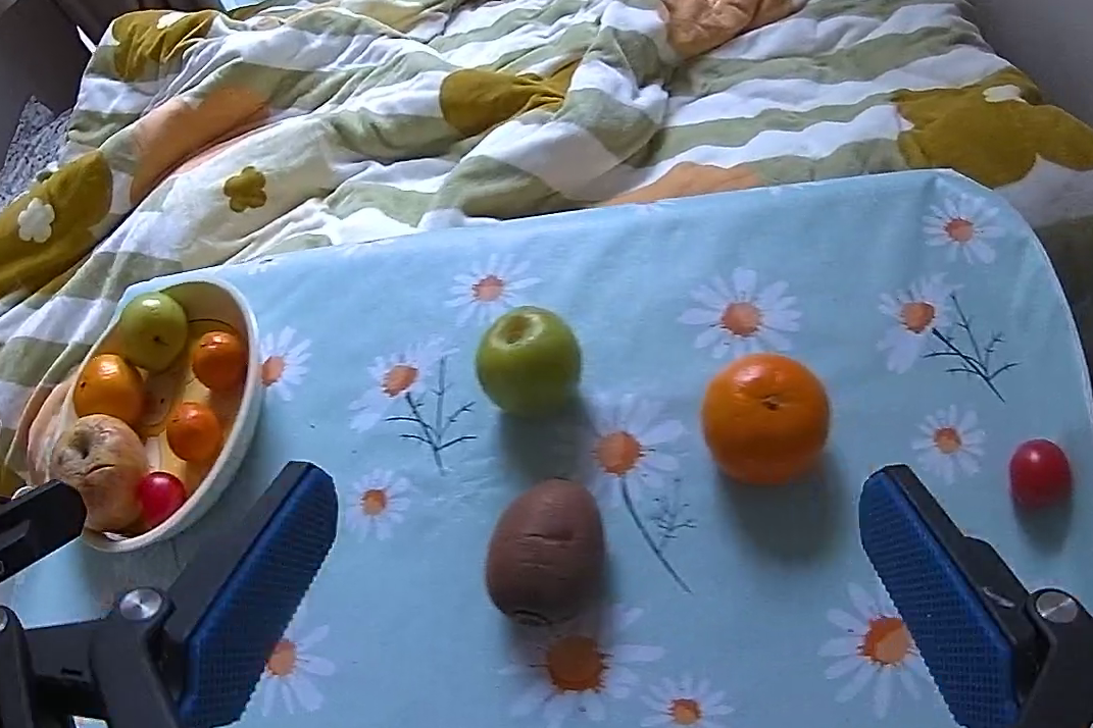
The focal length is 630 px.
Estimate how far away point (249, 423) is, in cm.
31.0
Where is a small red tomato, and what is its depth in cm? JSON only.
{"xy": [1041, 473], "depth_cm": 22.2}
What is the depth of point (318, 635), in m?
0.258
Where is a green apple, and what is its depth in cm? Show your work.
Location: (528, 361)
Edge pixels: (527, 306), (527, 420)
Apparent size = 420 - 306 = 114 px
Real size ~ 5.4 cm
Depth = focal length * real size / apparent size = 630 * 5.4 / 114 = 29.8 cm
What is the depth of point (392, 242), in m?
0.415
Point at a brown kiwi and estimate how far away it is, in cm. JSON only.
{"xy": [546, 550], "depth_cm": 23.8}
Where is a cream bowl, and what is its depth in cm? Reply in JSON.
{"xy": [247, 405], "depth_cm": 30.6}
